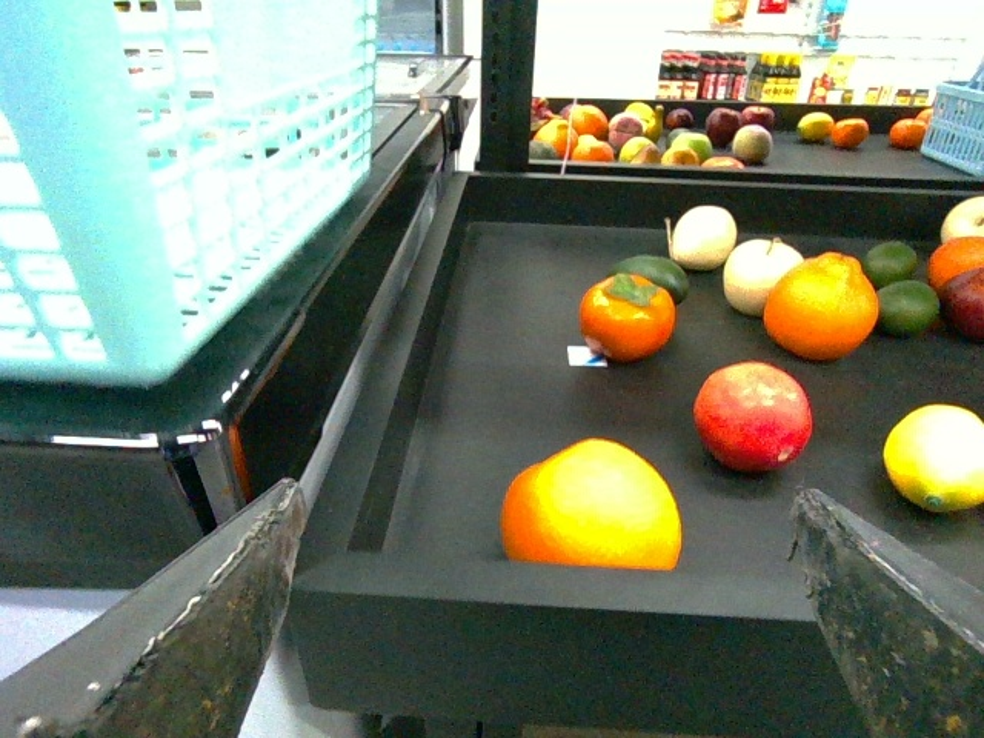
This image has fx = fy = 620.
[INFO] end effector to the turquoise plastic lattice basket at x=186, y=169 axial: 134 mm
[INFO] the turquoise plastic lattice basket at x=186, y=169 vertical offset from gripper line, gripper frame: 27 mm up
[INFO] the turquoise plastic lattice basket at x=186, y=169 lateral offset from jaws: 111 mm to the left
